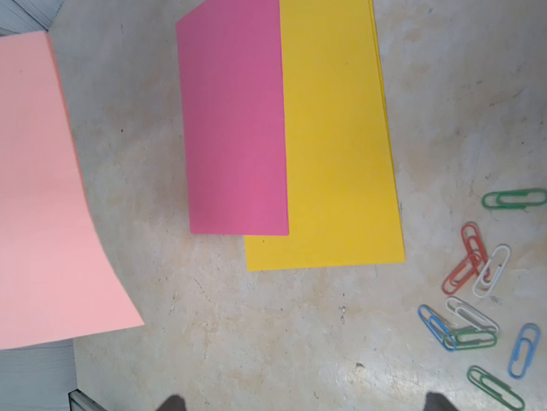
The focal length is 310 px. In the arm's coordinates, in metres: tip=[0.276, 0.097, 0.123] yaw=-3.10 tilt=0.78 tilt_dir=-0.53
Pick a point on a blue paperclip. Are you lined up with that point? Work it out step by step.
Blue paperclip: at (530, 326)
Spot straight below the gripper: (435, 306)
Error right in the image ~ 0.046 m
Error up in the image ~ 0.000 m
Image right, in the arm's axes = (cos(yaw), sin(yaw)) = (cos(-3.10), sin(-3.10)) = (-0.999, -0.042)
Image up, in the arm's axes = (-sin(yaw), cos(yaw)) = (0.042, -0.999)
Move = error right * image right + error up * image up = 0.046 * (-0.999, -0.042) + 0.000 * (0.042, -0.999) = (-0.046, -0.002) m
Target = tip + move = (0.276, 0.097) + (-0.046, -0.002) = (0.230, 0.095) m
Length of the move = sqrt((-0.046)**2 + (-0.002)**2) = 0.046 m
Lined up (within 0.02 m)? 0.046 >= 0.02, so no
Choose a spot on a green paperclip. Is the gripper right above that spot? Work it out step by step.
Green paperclip: at (502, 204)
Spot straight below the gripper: (435, 306)
Error right in the image ~ 0.031 m
Error up in the image ~ 0.056 m
Image right, in the arm's axes = (cos(yaw), sin(yaw)) = (cos(-3.10), sin(-3.10)) = (-0.999, -0.042)
Image up, in the arm's axes = (-sin(yaw), cos(yaw)) = (0.042, -0.999)
Move = error right * image right + error up * image up = 0.031 * (-0.999, -0.042) + 0.056 * (0.042, -0.999) = (-0.029, -0.057) m
Target = tip + move = (0.276, 0.097) + (-0.029, -0.057) = (0.247, 0.040) m
Length of the move = sqrt((-0.029)**2 + (-0.057)**2) = 0.064 m
Lined up (within 0.02 m)? 0.064 >= 0.02, so no
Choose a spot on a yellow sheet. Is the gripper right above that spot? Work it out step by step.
Yellow sheet: at (341, 181)
Spot straight below the gripper: (435, 306)
Error right in the image ~ -0.064 m
Error up in the image ~ 0.069 m
Image right, in the arm's axes = (cos(yaw), sin(yaw)) = (cos(-3.10), sin(-3.10)) = (-0.999, -0.042)
Image up, in the arm's axes = (-sin(yaw), cos(yaw)) = (0.042, -0.999)
Move = error right * image right + error up * image up = -0.064 * (-0.999, -0.042) + 0.069 * (0.042, -0.999) = (0.067, -0.066) m
Target = tip + move = (0.276, 0.097) + (0.067, -0.066) = (0.343, 0.031) m
Length of the move = sqrt(0.067**2 + (-0.066)**2) = 0.094 m
Lined up (within 0.02 m)? 0.094 >= 0.02, so no
